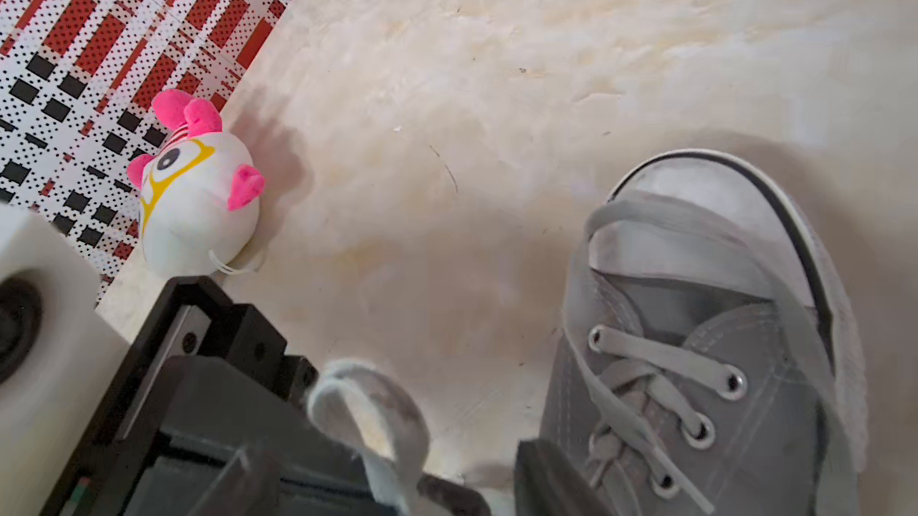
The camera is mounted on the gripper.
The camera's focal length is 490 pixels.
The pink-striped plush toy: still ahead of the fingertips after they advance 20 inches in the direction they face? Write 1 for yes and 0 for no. 0
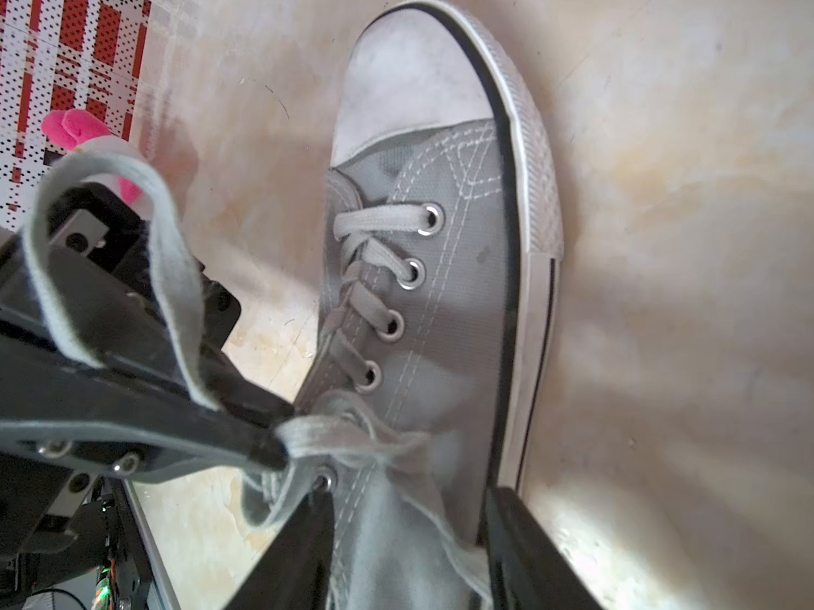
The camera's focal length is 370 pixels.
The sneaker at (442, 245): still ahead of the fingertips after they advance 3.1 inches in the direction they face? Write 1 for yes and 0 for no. 0
